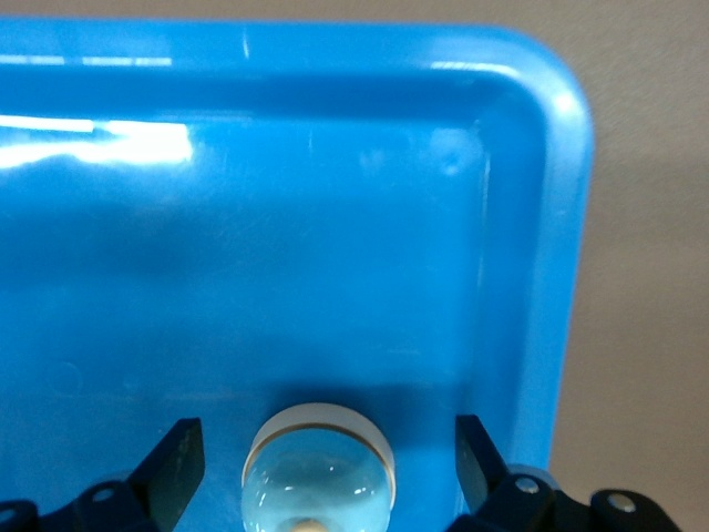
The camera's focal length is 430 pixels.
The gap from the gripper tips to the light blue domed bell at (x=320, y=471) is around 17mm.
